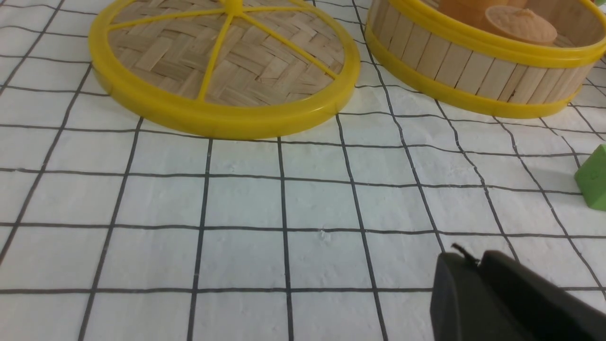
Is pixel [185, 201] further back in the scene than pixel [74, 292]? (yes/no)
yes
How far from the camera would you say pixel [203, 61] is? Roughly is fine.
Looks like 308 millimeters.
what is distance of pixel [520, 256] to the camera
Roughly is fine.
266 millimeters or so.
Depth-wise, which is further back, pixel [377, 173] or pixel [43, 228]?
Looks like pixel [377, 173].
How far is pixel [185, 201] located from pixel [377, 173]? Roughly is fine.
Approximately 130 millimeters.
